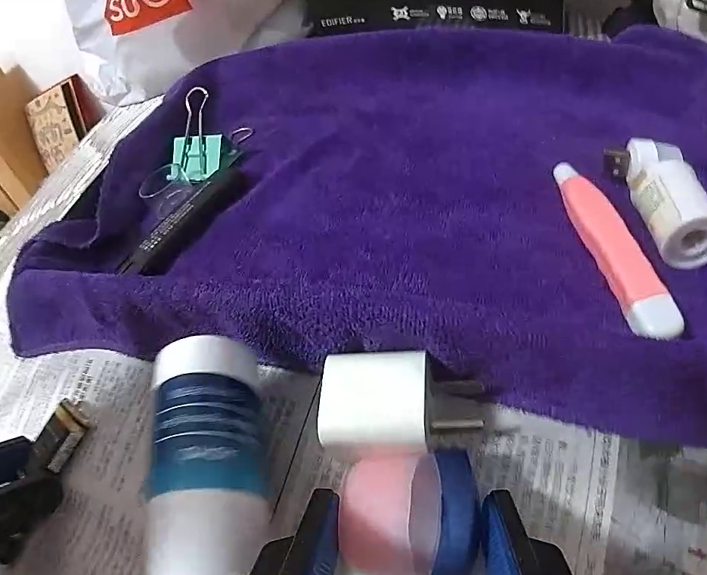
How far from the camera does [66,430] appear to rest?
0.528 ft

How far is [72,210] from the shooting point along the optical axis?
0.737 ft

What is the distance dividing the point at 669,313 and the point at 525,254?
5.7 centimetres

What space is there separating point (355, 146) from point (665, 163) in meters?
0.145

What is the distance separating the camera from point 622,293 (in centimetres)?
13.3

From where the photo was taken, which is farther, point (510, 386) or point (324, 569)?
point (510, 386)

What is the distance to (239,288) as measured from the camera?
0.451ft

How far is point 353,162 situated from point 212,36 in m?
0.234

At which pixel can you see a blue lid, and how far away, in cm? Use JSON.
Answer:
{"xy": [455, 520], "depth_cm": 9.7}

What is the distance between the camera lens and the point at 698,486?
0.324 ft

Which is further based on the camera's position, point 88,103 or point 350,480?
point 88,103

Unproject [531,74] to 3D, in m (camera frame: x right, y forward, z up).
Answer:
(0.094, 0.231, 0.125)

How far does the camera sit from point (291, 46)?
0.922 ft

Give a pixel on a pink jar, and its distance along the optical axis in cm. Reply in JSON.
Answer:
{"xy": [383, 520], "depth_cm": 10.0}

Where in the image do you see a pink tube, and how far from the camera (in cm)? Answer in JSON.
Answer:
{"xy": [615, 247], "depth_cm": 14.1}

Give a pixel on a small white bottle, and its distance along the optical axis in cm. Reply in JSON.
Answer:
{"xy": [678, 203], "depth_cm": 13.0}

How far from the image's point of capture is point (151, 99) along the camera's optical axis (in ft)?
1.332

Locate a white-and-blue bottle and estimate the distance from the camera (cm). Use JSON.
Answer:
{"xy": [206, 461], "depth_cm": 10.8}

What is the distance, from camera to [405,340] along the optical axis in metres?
0.122

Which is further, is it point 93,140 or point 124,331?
point 93,140

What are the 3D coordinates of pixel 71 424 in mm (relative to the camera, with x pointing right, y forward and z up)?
(-120, 163, -50)

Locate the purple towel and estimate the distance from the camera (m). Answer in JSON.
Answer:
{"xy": [402, 172], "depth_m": 0.208}

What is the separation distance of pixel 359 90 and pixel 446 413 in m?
0.217
